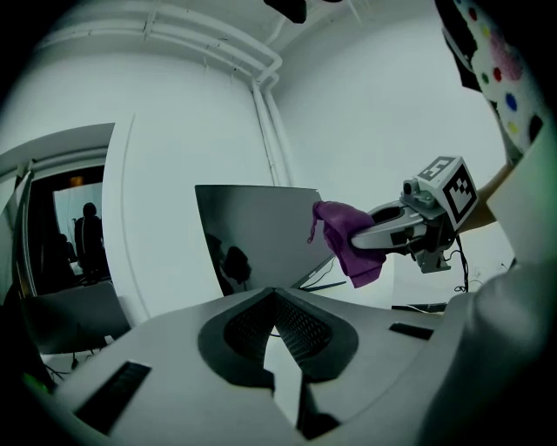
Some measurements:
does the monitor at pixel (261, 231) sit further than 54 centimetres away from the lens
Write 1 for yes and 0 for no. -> 0
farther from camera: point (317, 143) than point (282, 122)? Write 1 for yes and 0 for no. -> 0
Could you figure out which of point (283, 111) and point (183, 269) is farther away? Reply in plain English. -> Point (283, 111) is farther.
